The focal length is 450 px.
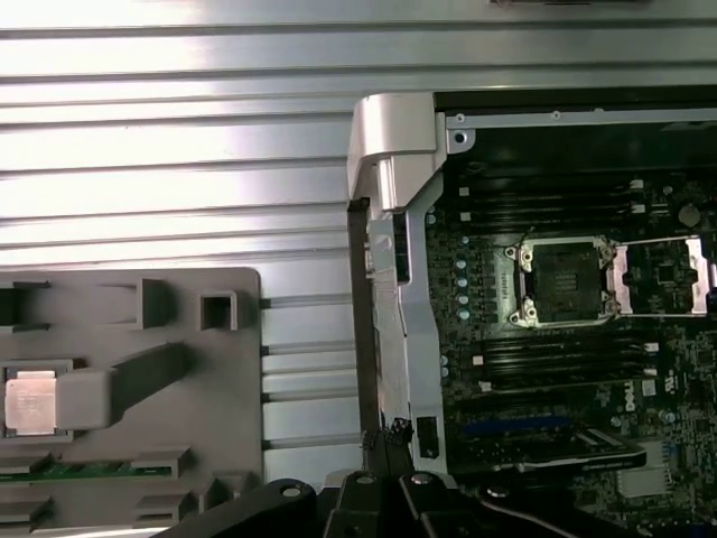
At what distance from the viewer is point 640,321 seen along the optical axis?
0.376 m

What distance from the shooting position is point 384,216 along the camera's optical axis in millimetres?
237

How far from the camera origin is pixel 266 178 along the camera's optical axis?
38.0cm

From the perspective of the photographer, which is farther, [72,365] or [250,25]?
[250,25]

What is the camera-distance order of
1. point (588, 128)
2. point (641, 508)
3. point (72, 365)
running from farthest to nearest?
point (641, 508), point (72, 365), point (588, 128)

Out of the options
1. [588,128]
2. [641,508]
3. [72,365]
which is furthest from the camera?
[641,508]

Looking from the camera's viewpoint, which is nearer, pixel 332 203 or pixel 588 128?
pixel 588 128

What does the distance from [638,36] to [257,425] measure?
0.486 meters

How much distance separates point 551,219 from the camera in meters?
0.372

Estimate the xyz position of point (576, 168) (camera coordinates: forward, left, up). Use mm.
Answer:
(361, -179, 87)

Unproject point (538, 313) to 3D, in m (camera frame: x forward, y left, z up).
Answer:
(0.368, -0.151, -0.032)

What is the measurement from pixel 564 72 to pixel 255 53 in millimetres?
276

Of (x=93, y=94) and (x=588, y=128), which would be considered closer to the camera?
(x=588, y=128)

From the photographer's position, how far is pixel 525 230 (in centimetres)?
37.1

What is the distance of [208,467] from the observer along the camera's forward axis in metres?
0.364

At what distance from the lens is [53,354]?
14.12 inches

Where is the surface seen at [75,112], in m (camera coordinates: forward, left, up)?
(0.372, 0.239, 0.138)

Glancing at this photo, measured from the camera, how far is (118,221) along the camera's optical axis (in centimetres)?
37.2

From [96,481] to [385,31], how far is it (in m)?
0.452

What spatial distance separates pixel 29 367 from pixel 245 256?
0.622 feet

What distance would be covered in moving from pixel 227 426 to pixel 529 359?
0.840ft

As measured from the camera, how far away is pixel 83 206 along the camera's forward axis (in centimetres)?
37.0

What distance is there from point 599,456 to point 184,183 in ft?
1.243
